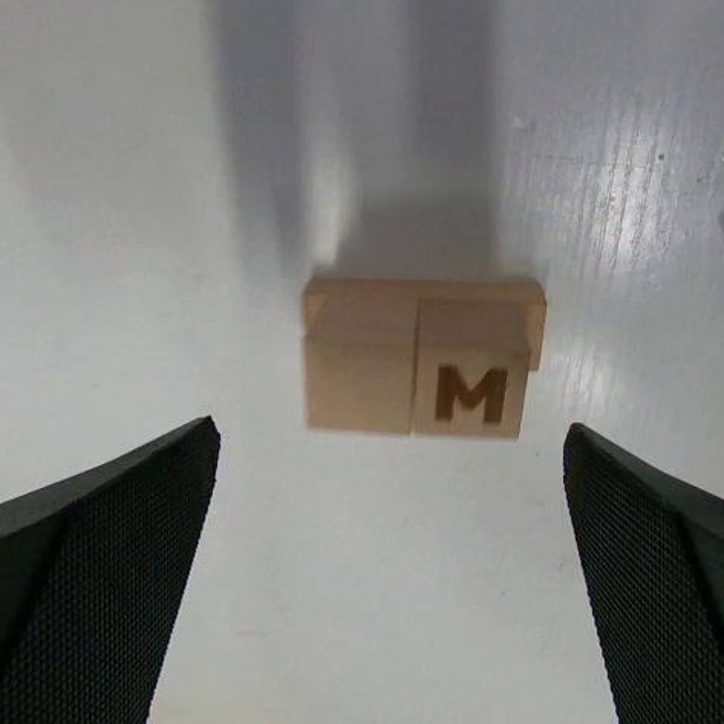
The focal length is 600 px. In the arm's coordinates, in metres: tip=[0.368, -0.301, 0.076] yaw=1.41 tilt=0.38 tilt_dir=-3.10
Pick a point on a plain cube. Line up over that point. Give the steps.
Plain cube: at (360, 342)
Going straight down, the gripper lands at: (395, 394)
Gap right in the image ≈ -0.010 m
Gap up in the image ≈ 0.016 m
Image right, in the arm's axes = (cos(yaw), sin(yaw)) = (cos(1.41), sin(1.41)) = (0.160, 0.987)
Image up, in the arm's axes = (-sin(yaw), cos(yaw)) = (-0.987, 0.160)
Move = gap right × image right + gap up × image up = -0.010 × (0.160, 0.987) + 0.016 × (-0.987, 0.160) = (-0.017, -0.007) m
Goal = tip + move = (0.368, -0.301) + (-0.017, -0.007) = (0.351, -0.308) m
Length of the move = √((-0.017)² + (-0.007)²) = 0.018 m
Lined up before moving (within 0.02 m)? 0.018 < 0.02, so yes
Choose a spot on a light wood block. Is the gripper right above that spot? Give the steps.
Light wood block: at (472, 345)
Going straight down, the gripper lands at: (395, 394)
Gap right in the image ≈ 0.020 m
Gap up in the image ≈ 0.014 m
Image right, in the arm's axes = (cos(yaw), sin(yaw)) = (cos(1.41), sin(1.41)) = (0.160, 0.987)
Image up, in the arm's axes = (-sin(yaw), cos(yaw)) = (-0.987, 0.160)
Move = gap right × image right + gap up × image up = 0.020 × (0.160, 0.987) + 0.014 × (-0.987, 0.160) = (-0.011, 0.022) m
Goal = tip + move = (0.368, -0.301) + (-0.011, 0.022) = (0.357, -0.279) m
Length of the move = √((-0.011)² + 0.022²) = 0.025 m
Lined up (within 0.02 m)? 0.025 ≥ 0.02, so no
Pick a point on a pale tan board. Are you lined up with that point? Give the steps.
Pale tan board: at (527, 294)
Going straight down, the gripper lands at: (395, 394)
Gap right in the image ≈ 0.037 m
Gap up in the image ≈ 0.016 m
Image right, in the arm's axes = (cos(yaw), sin(yaw)) = (cos(1.41), sin(1.41)) = (0.160, 0.987)
Image up, in the arm's axes = (-sin(yaw), cos(yaw)) = (-0.987, 0.160)
Move = gap right × image right + gap up × image up = 0.037 × (0.160, 0.987) + 0.016 × (-0.987, 0.160) = (-0.010, 0.039) m
Goal = tip + move = (0.368, -0.301) + (-0.010, 0.039) = (0.358, -0.262) m
Length of the move = √((-0.010)² + 0.039²) = 0.040 m
Lined up (within 0.02 m)? 0.040 ≥ 0.02, so no
